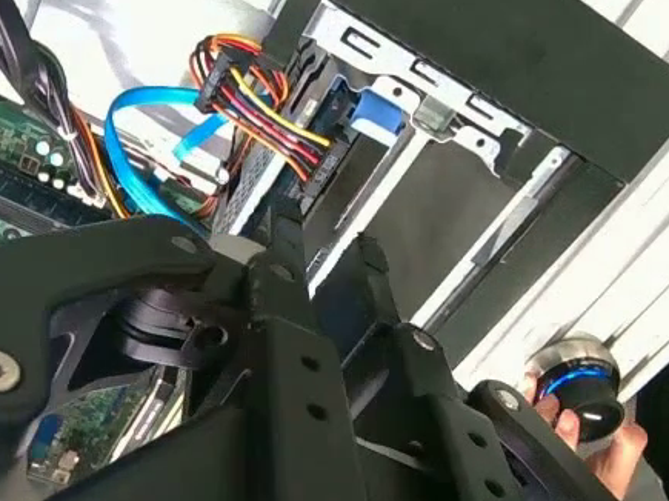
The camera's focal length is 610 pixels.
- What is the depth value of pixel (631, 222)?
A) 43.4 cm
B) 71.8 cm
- A) 43.4 cm
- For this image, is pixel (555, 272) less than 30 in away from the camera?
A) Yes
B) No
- A) Yes
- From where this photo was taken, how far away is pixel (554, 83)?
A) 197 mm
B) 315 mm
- A) 197 mm
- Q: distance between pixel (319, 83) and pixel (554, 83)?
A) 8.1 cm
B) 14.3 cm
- A) 8.1 cm
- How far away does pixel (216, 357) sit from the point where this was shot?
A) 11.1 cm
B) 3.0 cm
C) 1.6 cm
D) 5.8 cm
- A) 11.1 cm
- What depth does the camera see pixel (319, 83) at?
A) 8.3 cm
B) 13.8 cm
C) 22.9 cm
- C) 22.9 cm
